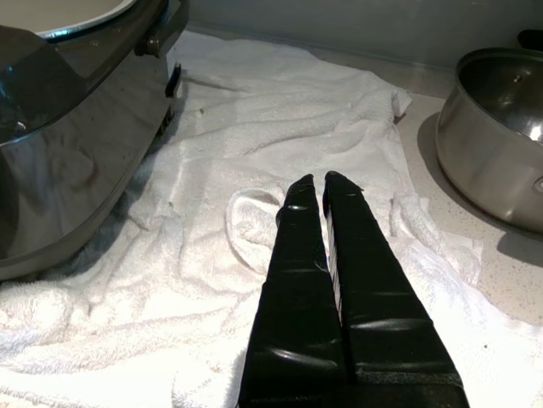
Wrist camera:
Question: Report the depth value at the point at [354, 110].
[A] 5 inches [B] 10 inches [C] 20 inches
Answer: [C]

Question: Tell me which of the point at [340, 40] and the cooker at pixel [8, 132] sits nearer to the lens.
[A] the cooker at pixel [8, 132] [B] the point at [340, 40]
Answer: [A]

Question: Estimate the distance between the camera and the point at [146, 395].
[A] 11 inches [B] 7 inches
Answer: [A]

Question: How far back from the lens is the point at [13, 267]?
[A] 11 inches [B] 38 inches [C] 6 inches [D] 20 inches
Answer: [A]

Question: Estimate depth: the point at [266, 216].
[A] 8 inches [B] 15 inches [C] 47 inches [D] 26 inches
Answer: [B]

Question: Work out how far the point at [214, 61] is from the camera's viewpoint.
[A] 43 inches [B] 12 inches [C] 81 inches [D] 23 inches
Answer: [D]

